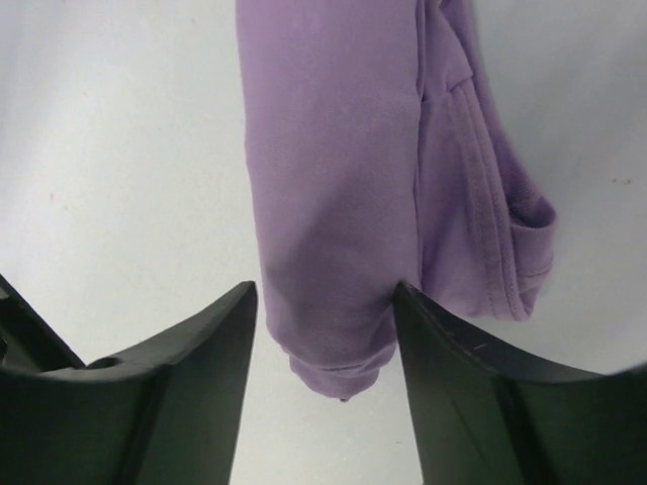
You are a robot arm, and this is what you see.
Which is further into the scene, the t-shirt at 334,152 or point 254,412?
I think point 254,412.
Point 27,168 or point 308,223, which one's closer?
It looks like point 308,223 is nearer.
How far away from the viewer does point 14,263 sit?
The camera is 320 millimetres from point 14,263.
what depth is point 375,312 at
Somewhere near 142 millimetres.
how far away is point 468,144 from the camera in this shot
Depth: 150 millimetres.
So how far away from us is point 602,52 in this picture?
Point 602,52 sits about 143 millimetres away.
Calculate the distance from the t-shirt at 334,152 to point 14,263.
That's roughly 319 millimetres.
